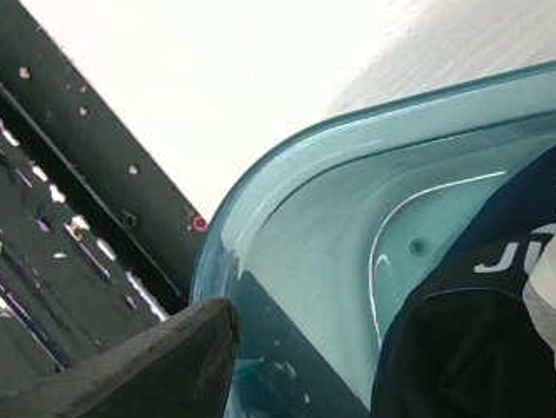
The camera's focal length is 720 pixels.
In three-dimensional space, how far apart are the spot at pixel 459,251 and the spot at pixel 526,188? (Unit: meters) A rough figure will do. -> About 0.04 m.
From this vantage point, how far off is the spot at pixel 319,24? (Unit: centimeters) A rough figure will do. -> About 30 cm.
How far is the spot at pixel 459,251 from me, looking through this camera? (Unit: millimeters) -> About 266 mm.
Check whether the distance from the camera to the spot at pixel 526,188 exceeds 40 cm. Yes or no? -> No.
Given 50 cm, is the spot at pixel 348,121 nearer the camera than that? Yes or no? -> Yes.
